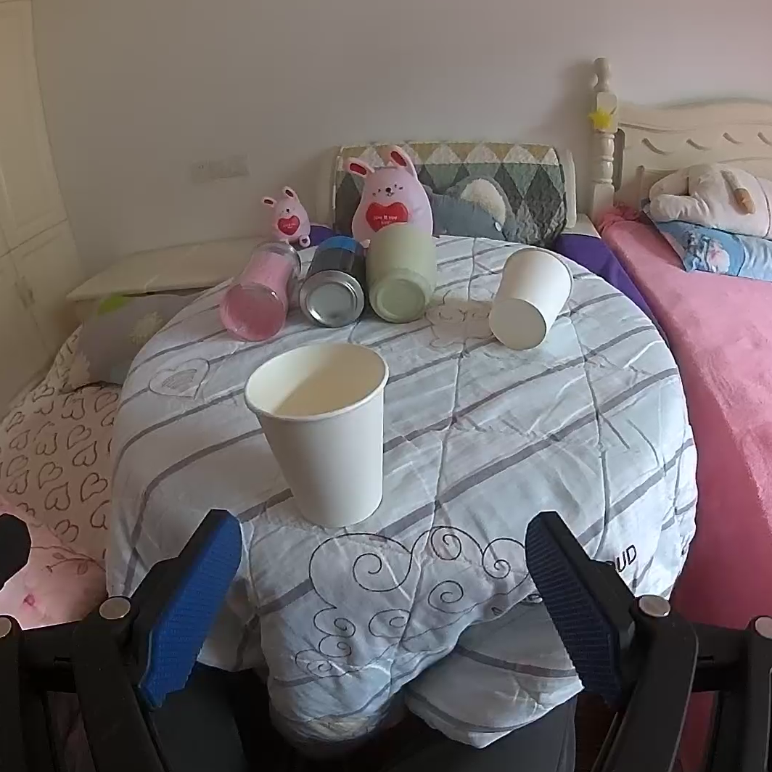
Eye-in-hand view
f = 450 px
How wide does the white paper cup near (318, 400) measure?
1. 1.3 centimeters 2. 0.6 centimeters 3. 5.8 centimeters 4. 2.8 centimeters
3
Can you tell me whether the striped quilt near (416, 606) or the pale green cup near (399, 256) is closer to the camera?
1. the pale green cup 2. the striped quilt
2
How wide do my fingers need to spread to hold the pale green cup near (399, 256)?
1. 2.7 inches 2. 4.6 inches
1
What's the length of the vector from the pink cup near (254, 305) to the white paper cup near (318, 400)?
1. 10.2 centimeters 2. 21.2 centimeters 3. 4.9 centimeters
2
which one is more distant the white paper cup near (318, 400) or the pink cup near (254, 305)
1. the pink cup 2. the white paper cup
1
